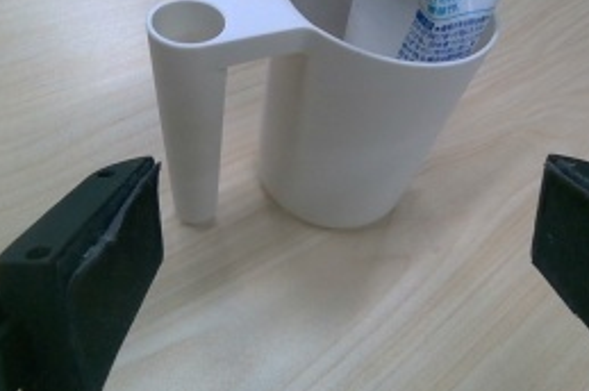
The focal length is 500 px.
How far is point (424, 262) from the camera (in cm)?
21.3
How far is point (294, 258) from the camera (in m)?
0.205
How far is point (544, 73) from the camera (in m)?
0.319
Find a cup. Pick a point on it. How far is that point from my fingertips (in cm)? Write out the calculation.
Where the fingertips would meet: at (342, 185), depth ~ 11.4 cm
Cup: at (358, 105), depth ~ 15.4 cm
Ahead = object depth - fingertip depth = 15.4 - 11.4 = 4.0 cm
Right of the fingertips ~ 0.8 cm
Down from the fingertips ~ -2.2 cm
Straight-line distance = sqrt(ahead**2 + right**2 + down**2) = sqrt(4.0**2 + 0.8**2 + (-2.2)**2) = 4.6 cm
